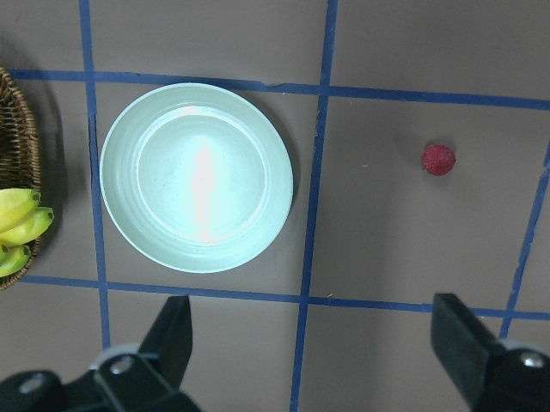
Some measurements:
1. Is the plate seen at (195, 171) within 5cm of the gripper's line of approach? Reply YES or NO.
NO
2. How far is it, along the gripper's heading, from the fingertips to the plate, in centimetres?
26.7
